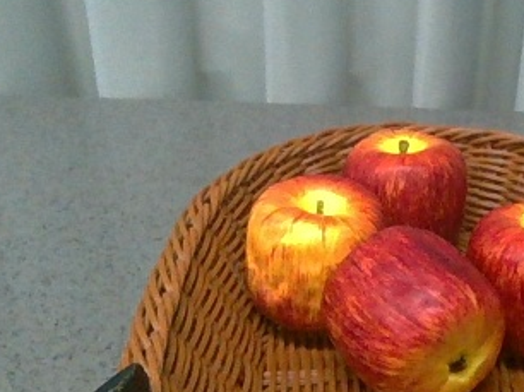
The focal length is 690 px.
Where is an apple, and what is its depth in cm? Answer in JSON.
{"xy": [415, 315], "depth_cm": 25.4}
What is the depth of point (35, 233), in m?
0.435
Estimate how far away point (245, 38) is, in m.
0.662
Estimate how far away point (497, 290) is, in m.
0.291
